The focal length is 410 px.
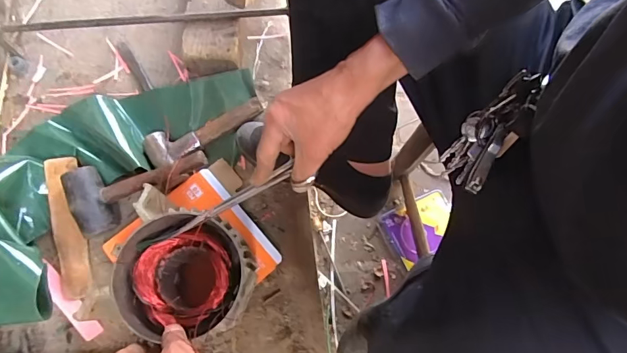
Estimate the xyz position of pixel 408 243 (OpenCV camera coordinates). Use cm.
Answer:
(19.4, 13.7, 83.9)

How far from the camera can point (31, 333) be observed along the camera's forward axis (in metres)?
0.615

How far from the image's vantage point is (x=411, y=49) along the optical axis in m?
0.367

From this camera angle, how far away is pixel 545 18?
1.469ft

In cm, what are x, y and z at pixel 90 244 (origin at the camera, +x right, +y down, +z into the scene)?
(-35.5, 10.8, 65.1)

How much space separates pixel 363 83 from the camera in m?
0.371

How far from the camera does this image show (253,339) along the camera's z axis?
621mm

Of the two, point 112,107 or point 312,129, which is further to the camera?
point 112,107

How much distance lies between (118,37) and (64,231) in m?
0.370

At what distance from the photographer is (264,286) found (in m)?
0.652

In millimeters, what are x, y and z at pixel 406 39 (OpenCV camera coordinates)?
(81, -120, 357)

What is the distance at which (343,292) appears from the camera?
0.811m

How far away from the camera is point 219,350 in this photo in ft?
2.030

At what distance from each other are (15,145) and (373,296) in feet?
2.252

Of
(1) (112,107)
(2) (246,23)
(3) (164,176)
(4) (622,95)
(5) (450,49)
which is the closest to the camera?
(4) (622,95)

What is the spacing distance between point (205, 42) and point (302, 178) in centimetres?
39.3

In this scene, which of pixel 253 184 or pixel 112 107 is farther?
pixel 112 107

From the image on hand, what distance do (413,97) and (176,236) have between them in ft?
1.090

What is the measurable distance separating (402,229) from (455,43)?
0.531m

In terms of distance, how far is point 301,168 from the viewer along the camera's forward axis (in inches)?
15.97

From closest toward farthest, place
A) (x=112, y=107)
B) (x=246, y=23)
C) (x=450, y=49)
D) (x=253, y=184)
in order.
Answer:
(x=450, y=49), (x=253, y=184), (x=112, y=107), (x=246, y=23)

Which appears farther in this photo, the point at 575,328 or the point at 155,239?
the point at 155,239

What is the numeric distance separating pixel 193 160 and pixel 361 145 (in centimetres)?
25.5
